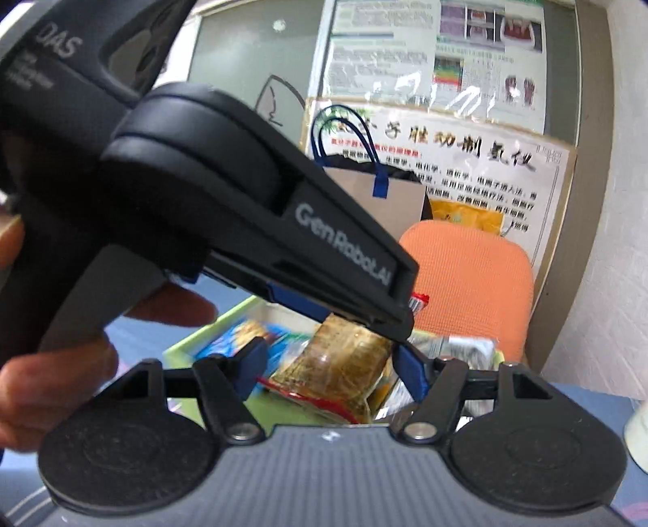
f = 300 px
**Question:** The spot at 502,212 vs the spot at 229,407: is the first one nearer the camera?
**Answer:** no

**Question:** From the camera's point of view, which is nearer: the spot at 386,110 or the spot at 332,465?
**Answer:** Between the spot at 386,110 and the spot at 332,465, the one closer to the camera is the spot at 332,465.

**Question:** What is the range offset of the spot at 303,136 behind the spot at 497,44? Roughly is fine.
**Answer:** The depth of the spot at 303,136 exceeds that of the spot at 497,44 by 393 mm.

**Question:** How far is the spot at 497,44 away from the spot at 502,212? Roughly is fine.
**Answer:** In the real scene, the spot at 497,44 and the spot at 502,212 are separated by 609 mm, point to point.

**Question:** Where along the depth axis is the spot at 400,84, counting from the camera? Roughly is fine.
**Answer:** The spot at 400,84 lies at roughly 891 mm from the camera.

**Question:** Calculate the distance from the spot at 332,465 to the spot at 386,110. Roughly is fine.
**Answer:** Straight-line distance, the spot at 332,465 to the spot at 386,110: 1094 mm.

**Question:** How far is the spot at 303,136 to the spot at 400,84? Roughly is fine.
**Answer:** The spot at 400,84 lies at a distance from the spot at 303,136 of about 425 mm.

